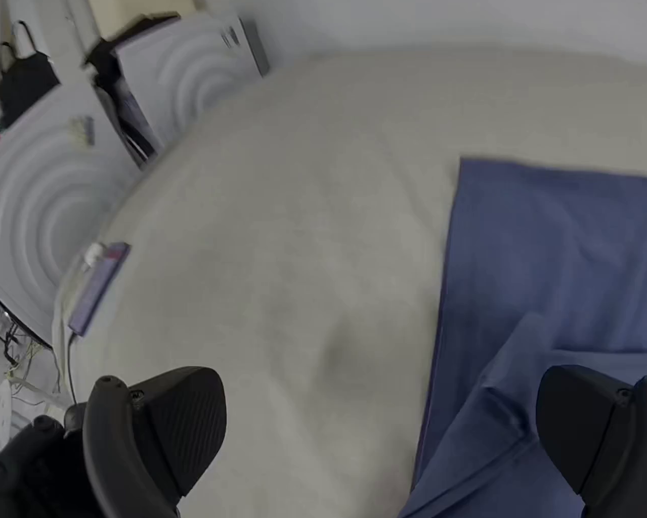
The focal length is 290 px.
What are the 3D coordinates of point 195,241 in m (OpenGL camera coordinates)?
(-0.173, 0.020, -0.367)

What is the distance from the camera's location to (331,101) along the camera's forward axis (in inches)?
20.01

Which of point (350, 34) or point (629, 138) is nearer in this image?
point (629, 138)

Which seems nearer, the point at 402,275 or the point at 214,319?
the point at 402,275

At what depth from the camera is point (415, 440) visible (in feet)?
0.493

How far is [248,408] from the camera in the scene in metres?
0.206

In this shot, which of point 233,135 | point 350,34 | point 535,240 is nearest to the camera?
point 535,240

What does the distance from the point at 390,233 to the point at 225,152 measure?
409 millimetres

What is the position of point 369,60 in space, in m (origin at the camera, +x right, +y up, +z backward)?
(0.105, 0.548, -0.662)

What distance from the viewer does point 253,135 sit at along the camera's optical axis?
521 millimetres

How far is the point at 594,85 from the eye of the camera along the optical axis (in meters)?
0.289

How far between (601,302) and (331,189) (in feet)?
0.942

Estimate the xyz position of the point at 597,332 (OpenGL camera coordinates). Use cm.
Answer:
(17.8, -5.7, -12.8)

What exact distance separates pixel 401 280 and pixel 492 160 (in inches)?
6.78

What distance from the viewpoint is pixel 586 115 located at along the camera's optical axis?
248 millimetres

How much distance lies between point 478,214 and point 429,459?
196 mm

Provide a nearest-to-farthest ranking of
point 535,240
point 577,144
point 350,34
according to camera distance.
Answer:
point 535,240
point 577,144
point 350,34

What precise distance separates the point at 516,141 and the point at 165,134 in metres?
0.937

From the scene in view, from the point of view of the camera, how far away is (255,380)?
0.715 feet

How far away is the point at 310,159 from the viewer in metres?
0.381

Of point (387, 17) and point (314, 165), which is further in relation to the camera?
point (387, 17)

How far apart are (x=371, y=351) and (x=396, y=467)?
0.082m

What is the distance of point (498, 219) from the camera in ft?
0.688
